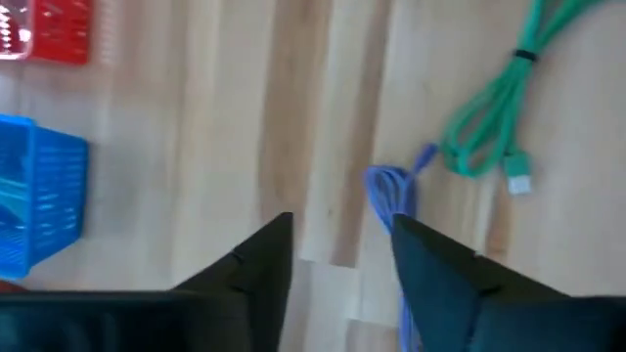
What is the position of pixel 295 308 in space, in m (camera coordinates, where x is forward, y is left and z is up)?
(0.251, 0.015, -0.103)

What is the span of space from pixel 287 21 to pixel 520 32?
0.543ft

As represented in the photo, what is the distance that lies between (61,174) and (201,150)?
108 mm

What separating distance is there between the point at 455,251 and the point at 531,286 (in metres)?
0.018

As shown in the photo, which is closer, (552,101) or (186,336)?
(186,336)

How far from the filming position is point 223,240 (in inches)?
10.13

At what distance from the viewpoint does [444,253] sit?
0.075m

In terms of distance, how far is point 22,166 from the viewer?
0.280m

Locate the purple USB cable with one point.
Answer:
[391,191]

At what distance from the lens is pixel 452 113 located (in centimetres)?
22.5

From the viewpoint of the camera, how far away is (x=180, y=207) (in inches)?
10.30

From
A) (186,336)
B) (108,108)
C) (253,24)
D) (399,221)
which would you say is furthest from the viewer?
(108,108)

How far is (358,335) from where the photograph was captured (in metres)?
0.244

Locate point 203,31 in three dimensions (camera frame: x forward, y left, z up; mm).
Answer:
(250, 88, 117)

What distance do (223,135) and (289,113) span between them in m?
0.056

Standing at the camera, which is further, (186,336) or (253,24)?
(253,24)

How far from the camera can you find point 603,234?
0.700ft

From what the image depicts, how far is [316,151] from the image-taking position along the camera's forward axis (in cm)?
24.2
